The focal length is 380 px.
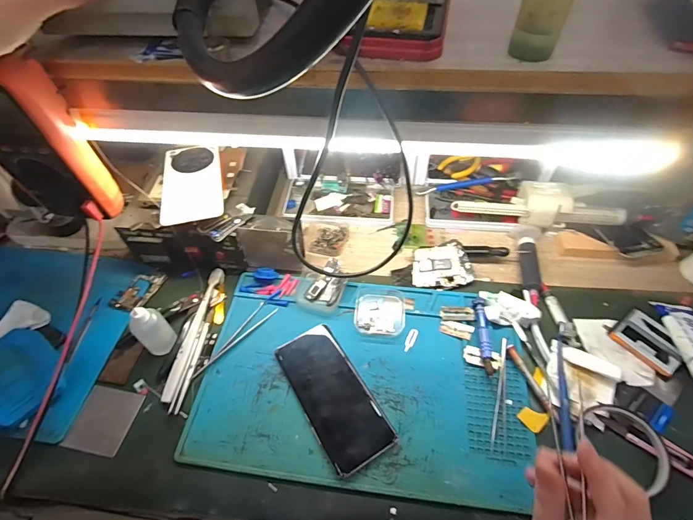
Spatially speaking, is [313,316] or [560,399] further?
[313,316]

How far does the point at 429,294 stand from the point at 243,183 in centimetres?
30.5

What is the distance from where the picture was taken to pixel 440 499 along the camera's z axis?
14.58 inches

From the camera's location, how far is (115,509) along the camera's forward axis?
37.8cm

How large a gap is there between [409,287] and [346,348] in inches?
4.93

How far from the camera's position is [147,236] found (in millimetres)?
506

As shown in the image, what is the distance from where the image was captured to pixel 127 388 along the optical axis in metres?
0.454

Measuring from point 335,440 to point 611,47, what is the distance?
1.454ft

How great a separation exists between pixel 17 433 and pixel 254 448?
0.894 ft

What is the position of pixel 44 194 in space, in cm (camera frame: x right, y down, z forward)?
(-33.1, -7.1, 41.4)

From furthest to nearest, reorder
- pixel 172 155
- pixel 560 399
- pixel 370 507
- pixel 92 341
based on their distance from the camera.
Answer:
pixel 172 155 > pixel 92 341 > pixel 560 399 > pixel 370 507

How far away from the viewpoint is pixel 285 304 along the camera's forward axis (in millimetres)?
514

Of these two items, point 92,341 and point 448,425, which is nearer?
point 448,425

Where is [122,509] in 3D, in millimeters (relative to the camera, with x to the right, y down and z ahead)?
(-224, 249, 379)

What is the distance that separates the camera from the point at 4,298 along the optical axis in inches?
20.74

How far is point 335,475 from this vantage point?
387 millimetres

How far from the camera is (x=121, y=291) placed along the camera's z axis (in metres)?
0.533

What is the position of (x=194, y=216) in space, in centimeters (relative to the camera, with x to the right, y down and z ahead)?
(-19.1, -5.5, 47.6)

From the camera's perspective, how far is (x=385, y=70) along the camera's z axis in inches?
12.26

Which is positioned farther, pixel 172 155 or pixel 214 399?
pixel 172 155

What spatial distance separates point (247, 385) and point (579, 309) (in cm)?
44.3

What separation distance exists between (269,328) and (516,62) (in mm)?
393

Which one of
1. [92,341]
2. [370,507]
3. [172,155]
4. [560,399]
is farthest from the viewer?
[172,155]
